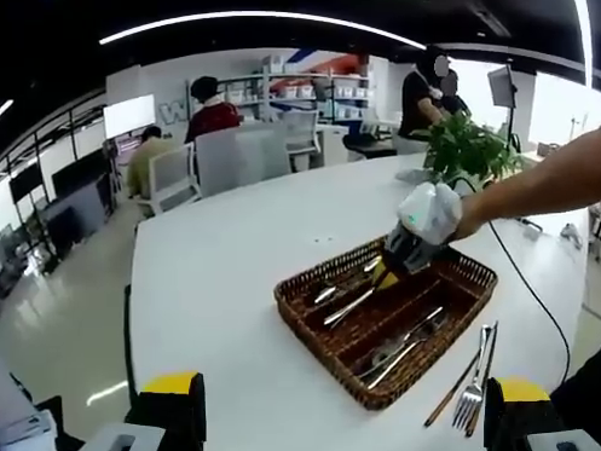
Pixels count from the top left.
Input: Taking the surface at 220,236 as the reference, how far behind it is the surface at 181,120 in depth? (in inches) Return JSON.
Output: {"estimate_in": 128}
Input: Compare the surface at 175,323 with the surface at 411,358: which one is closer to the camera? Return JSON.
Output: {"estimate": "surface at 411,358"}
Input: When you look at this photo, can you tell me which of the two, the surface at 319,271 or the surface at 485,88, is positioned farther away from the camera that took it? Return JSON.
Output: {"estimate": "surface at 485,88"}
Input: What is the distance between the camera and the surface at 229,327? (in inches) Return JSON.
Output: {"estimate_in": 16}
